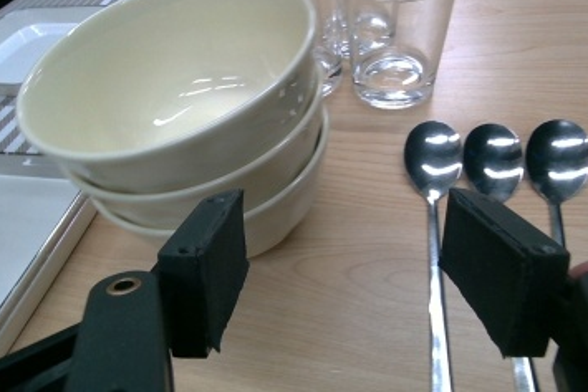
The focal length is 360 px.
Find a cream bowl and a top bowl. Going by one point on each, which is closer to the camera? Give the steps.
Cream bowl: pixel (270, 220), depth ≈ 16.3 cm
Top bowl: pixel (166, 93), depth ≈ 20.3 cm
Comparison: 16.3 < 20.3
Answer: cream bowl
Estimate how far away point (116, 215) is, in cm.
14.7
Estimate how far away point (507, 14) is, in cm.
33.5
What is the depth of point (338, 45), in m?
0.296
